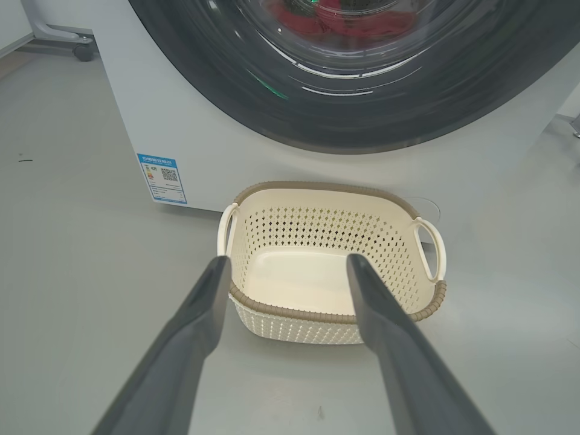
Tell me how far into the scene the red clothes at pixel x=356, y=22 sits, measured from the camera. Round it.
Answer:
34 centimetres
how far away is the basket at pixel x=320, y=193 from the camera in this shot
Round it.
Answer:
44 centimetres
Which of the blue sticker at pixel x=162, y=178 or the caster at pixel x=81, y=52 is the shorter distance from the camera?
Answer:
the blue sticker
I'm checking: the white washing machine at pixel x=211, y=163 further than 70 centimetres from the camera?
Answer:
no
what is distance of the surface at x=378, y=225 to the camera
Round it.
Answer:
45 centimetres
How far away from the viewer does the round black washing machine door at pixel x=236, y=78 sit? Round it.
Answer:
33 centimetres
